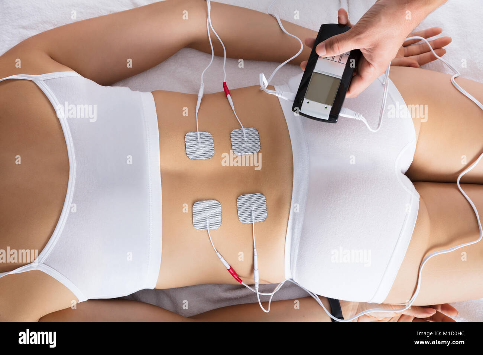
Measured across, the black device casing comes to 70 mm.
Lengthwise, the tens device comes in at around 143 mm.
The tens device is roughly 67 mm across.
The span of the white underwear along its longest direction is 308 mm.
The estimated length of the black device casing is 144 mm.
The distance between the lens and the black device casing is 576 mm.
